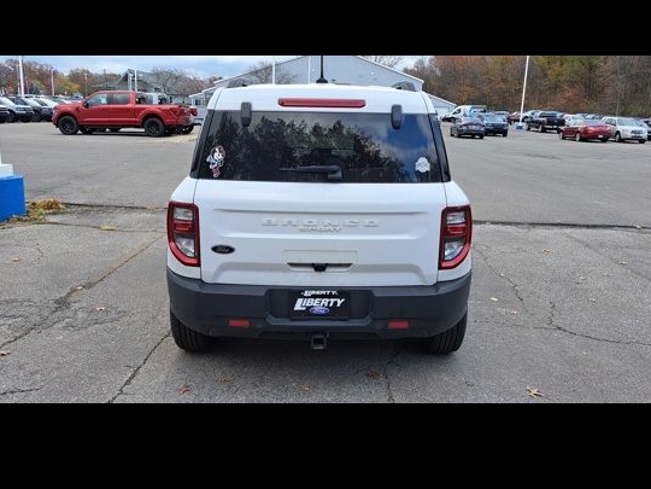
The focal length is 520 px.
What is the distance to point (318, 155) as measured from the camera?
326cm

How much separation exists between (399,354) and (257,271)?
57.0 inches

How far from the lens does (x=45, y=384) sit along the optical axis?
348 cm

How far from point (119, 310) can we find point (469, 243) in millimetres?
3148

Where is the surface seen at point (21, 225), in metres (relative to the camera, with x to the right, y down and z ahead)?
(-4.41, -0.28, 7.61)

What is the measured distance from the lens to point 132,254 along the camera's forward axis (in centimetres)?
646

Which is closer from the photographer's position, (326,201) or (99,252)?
(326,201)

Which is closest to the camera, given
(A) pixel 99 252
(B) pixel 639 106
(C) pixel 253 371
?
(C) pixel 253 371

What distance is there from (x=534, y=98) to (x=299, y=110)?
270ft

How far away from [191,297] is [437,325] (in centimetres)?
156

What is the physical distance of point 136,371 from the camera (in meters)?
3.69

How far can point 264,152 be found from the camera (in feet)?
10.7

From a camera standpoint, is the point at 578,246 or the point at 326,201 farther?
the point at 578,246

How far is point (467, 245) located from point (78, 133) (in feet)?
89.0

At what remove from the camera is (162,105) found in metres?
25.0

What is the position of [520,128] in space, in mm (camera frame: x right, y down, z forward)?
(18743, -11139, 49870)

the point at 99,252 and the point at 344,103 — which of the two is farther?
the point at 99,252

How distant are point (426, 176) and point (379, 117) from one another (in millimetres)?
480

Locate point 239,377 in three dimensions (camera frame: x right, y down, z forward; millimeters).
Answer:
(-595, 916, 3649)

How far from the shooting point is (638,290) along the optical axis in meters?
5.63

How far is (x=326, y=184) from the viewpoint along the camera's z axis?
3186mm

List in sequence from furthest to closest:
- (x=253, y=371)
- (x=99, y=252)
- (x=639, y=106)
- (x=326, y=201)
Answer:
(x=639, y=106), (x=99, y=252), (x=253, y=371), (x=326, y=201)

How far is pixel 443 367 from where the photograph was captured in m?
3.84
